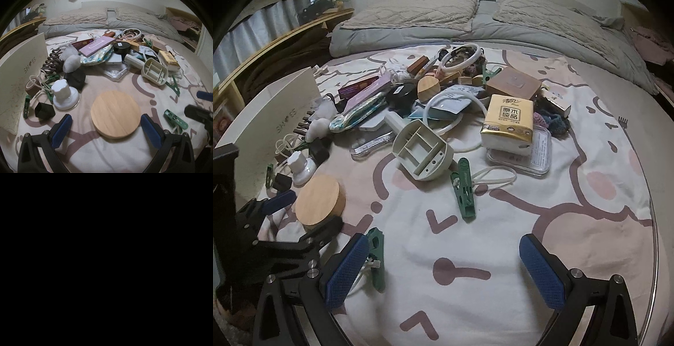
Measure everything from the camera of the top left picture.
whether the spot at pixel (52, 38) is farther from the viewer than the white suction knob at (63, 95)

yes

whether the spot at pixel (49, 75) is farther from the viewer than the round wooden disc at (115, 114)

yes

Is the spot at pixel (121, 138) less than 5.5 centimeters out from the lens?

no

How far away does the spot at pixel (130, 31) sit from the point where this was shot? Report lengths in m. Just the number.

0.269

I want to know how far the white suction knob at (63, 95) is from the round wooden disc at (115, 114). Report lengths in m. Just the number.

0.082

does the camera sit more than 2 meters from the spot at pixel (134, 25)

no

